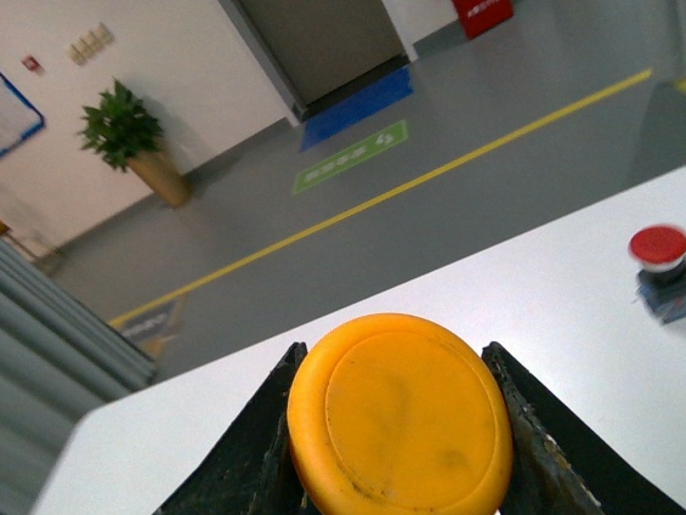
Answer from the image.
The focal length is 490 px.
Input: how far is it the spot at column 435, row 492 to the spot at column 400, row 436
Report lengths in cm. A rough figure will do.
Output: About 1 centimetre
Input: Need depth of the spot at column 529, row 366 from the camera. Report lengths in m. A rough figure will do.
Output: About 0.42 metres
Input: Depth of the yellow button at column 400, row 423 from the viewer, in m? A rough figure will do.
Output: About 0.08 metres
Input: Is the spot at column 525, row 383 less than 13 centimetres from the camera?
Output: Yes
